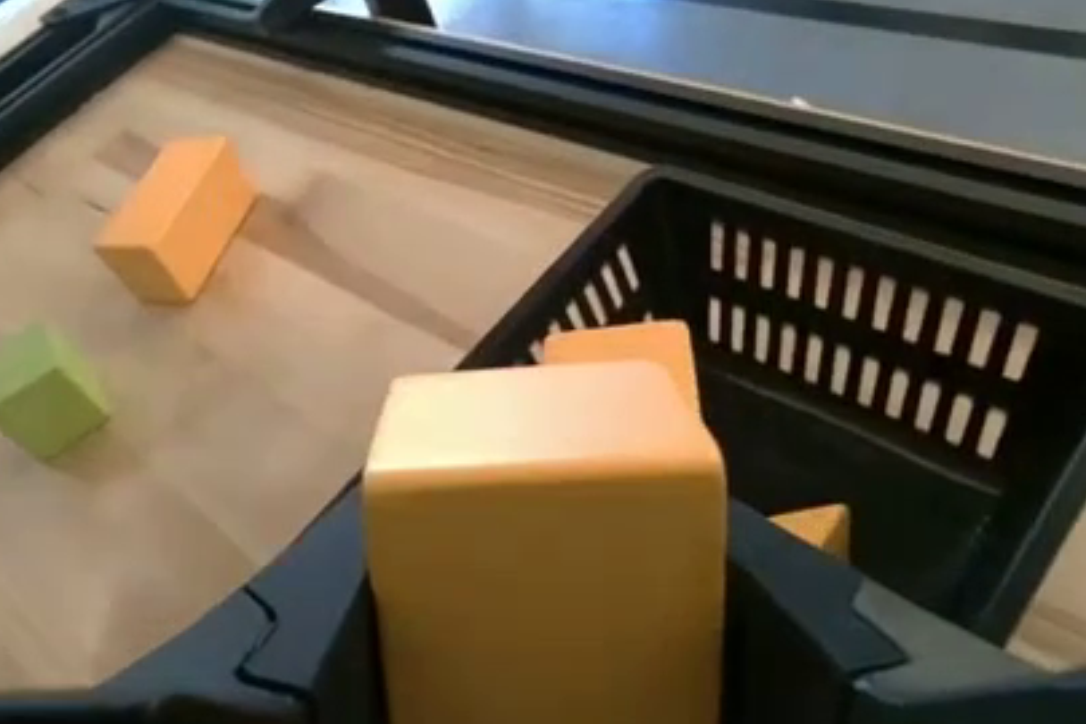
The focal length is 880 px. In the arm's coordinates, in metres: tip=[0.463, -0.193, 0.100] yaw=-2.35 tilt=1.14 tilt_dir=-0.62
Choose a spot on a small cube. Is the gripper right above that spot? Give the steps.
Small cube: pixel (543, 484)
Going straight down, the gripper lands at: (533, 513)
Offset right in the picture ≈ 0.008 m
Offset up in the picture ≈ -0.018 m, after correcting for the viewing angle (in raw pixels, the point is above the landing spot)
Picture right, in the arm's axes = (cos(yaw), sin(yaw)) = (cos(-2.35), sin(-2.35)) = (-0.703, -0.711)
Picture up, in the arm's axes = (-sin(yaw), cos(yaw)) = (0.711, -0.703)
Move = offset right × picture right + offset up × picture up = 0.008 × (-0.703, -0.711) + (-0.018) × (0.711, -0.703) = (-0.018, 0.007) m
Goal = tip + move = (0.463, -0.193) + (-0.018, 0.007) = (0.445, -0.186) m
Distance to move = √((-0.018)² + 0.007²) = 0.019 m
Lined up (within 0.02 m)? 0.019 < 0.02, so yes
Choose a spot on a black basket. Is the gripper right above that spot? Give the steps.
Black basket: pixel (923, 379)
Going straight down, the gripper lands at: (533, 513)
Offset right in the picture ≈ 0.074 m
Offset up in the picture ≈ 0.072 m
Picture right, in the arm's axes = (cos(yaw), sin(yaw)) = (cos(-2.35), sin(-2.35)) = (-0.703, -0.711)
Picture up, in the arm's axes = (-sin(yaw), cos(yaw)) = (0.711, -0.703)
Move = offset right × picture right + offset up × picture up = 0.074 × (-0.703, -0.711) + 0.072 × (0.711, -0.703) = (-0.001, -0.103) m
Goal = tip + move = (0.463, -0.193) + (-0.001, -0.103) = (0.462, -0.296) m
Distance to move = √((-0.001)² + (-0.103)²) = 0.103 m
Lined up (within 0.02 m)? 0.103 ≥ 0.02, so no
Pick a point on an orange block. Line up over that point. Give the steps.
Orange block: pixel (172, 226)
Going straight down, the gripper lands at: (533, 513)
Offset right in the picture ≈ -0.141 m
Offset up in the picture ≈ 0.195 m
Picture right, in the arm's axes = (cos(yaw), sin(yaw)) = (cos(-2.35), sin(-2.35)) = (-0.703, -0.711)
Picture up, in the arm's axes = (-sin(yaw), cos(yaw)) = (0.711, -0.703)
Move = offset right × picture right + offset up × picture up = -0.141 × (-0.703, -0.711) + 0.195 × (0.711, -0.703) = (0.238, -0.037) m
Goal = tip + move = (0.463, -0.193) + (0.238, -0.037) = (0.701, -0.230) m
Distance to move = √(0.238² + (-0.037)²) = 0.241 m
Lined up to begin with (within 0.02 m)? 0.241 ≥ 0.02, so no
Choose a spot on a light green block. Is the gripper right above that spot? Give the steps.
Light green block: pixel (36, 384)
Going straight down, the gripper lands at: (533, 513)
Offset right in the picture ≈ -0.175 m
Offset up in the picture ≈ 0.128 m
Picture right, in the arm's axes = (cos(yaw), sin(yaw)) = (cos(-2.35), sin(-2.35)) = (-0.703, -0.711)
Picture up, in the arm's axes = (-sin(yaw), cos(yaw)) = (0.711, -0.703)
Move = offset right × picture right + offset up × picture up = -0.175 × (-0.703, -0.711) + 0.128 × (0.711, -0.703) = (0.214, 0.034) m
Goal = tip + move = (0.463, -0.193) + (0.214, 0.034) = (0.677, -0.159) m
Distance to move = √(0.214² + 0.034²) = 0.217 m
Lined up (within 0.02 m)? 0.217 ≥ 0.02, so no
